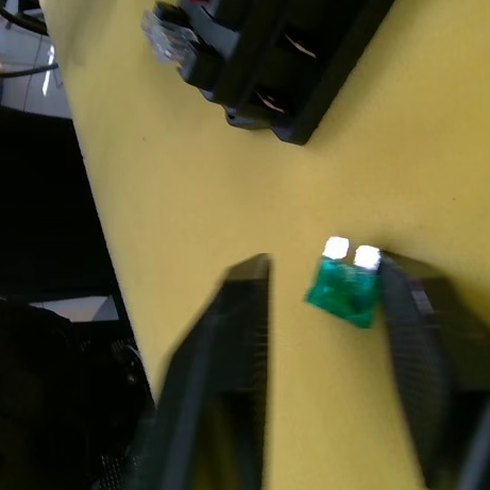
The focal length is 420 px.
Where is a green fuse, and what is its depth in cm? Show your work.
Pixel: (343, 290)
Opposite edges: (336, 315), (363, 246)
Span in pixels = sqrt((363 - 336)^2 + (315 - 246)^2) = 74 px
Actual span: about 1.8 cm
Depth = focal length * actual span / span in pixels = 420 * 1.8 / 74 = 10.2 cm
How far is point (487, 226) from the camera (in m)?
0.085
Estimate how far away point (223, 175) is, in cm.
14.5
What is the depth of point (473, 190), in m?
0.087
